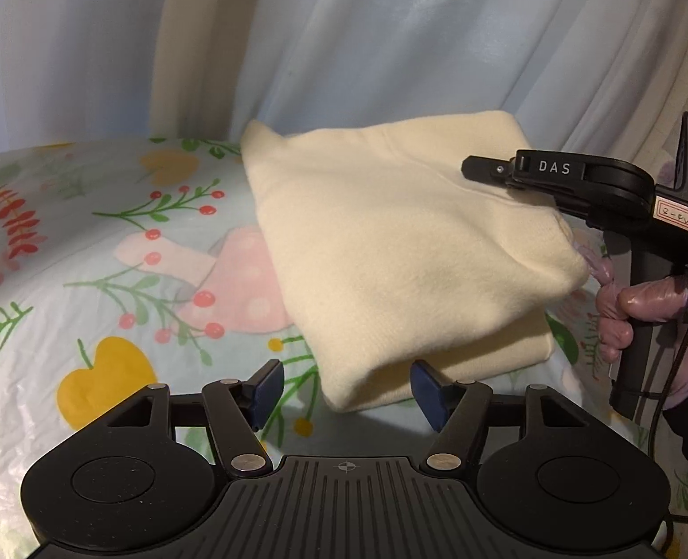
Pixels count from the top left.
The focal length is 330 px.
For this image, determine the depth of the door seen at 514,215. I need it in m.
not in the image
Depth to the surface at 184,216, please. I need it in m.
0.237 meters
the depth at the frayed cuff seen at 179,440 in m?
not in the image
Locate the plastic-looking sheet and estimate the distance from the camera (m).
123,259, 0.191 meters
